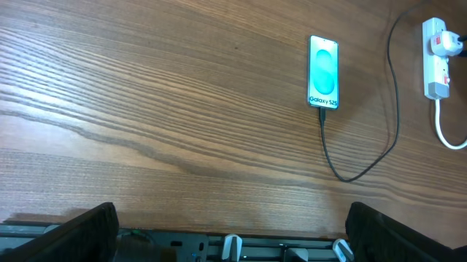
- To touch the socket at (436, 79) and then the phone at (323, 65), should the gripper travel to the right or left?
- Left.
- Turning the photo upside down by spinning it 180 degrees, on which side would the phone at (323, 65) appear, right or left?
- Left.
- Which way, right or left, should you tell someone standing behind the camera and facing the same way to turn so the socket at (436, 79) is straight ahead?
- Right.
